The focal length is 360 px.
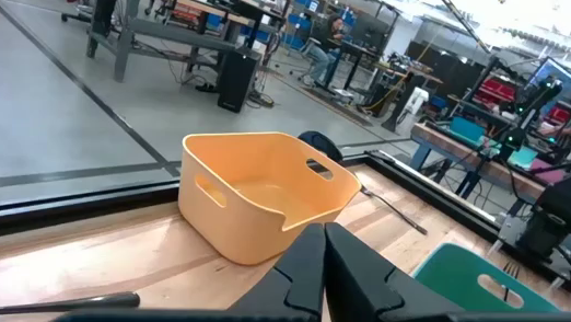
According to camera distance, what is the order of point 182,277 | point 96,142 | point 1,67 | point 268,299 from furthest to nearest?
1. point 1,67
2. point 96,142
3. point 182,277
4. point 268,299

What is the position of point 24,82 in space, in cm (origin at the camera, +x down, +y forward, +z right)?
(-54.8, 254.6, -183.4)

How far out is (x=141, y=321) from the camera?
3.4cm

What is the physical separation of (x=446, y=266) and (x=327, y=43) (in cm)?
457.8

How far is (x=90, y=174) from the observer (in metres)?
1.882

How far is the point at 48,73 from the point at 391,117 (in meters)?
3.765

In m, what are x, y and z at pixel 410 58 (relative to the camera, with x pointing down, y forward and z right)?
(-1.300, 4.531, 1.598)

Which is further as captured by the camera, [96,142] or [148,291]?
[96,142]

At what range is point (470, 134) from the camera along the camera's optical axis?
6.584 ft

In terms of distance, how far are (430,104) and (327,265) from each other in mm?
4851

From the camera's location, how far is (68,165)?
1.880m

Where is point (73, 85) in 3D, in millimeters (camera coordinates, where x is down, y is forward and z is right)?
(-581, 2812, -1646)

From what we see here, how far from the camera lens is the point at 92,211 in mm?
330

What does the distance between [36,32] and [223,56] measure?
1.822m

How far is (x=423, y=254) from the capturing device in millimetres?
515

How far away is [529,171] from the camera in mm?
1594

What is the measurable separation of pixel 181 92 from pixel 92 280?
3551 millimetres

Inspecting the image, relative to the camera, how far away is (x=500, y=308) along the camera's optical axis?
0.359 m

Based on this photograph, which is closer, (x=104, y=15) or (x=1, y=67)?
(x=1, y=67)

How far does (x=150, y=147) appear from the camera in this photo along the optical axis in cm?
236.7

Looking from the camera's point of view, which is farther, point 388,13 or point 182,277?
point 388,13

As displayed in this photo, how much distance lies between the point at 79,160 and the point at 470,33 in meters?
4.261

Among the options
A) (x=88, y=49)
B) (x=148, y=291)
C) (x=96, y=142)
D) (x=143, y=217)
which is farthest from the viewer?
(x=88, y=49)
